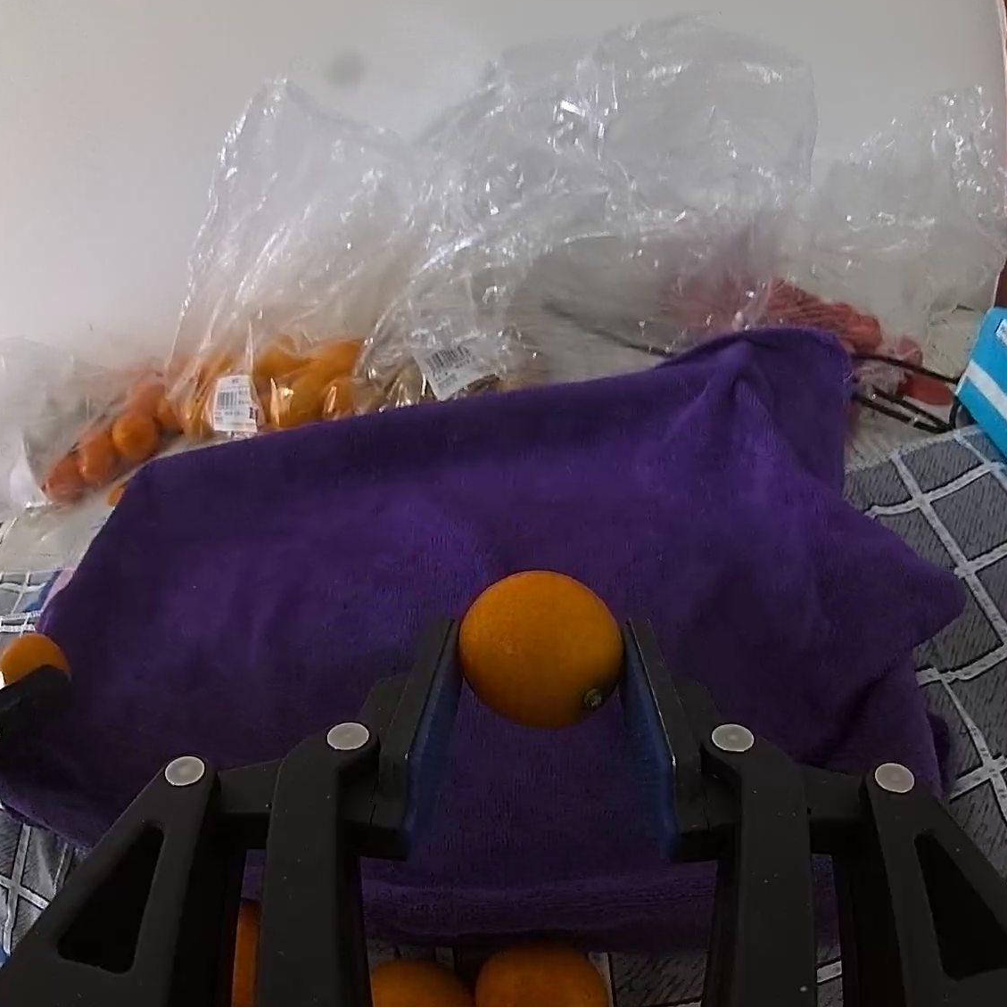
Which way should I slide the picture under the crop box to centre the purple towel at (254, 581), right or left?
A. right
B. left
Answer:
A.
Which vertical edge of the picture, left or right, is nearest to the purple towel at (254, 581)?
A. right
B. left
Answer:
B.
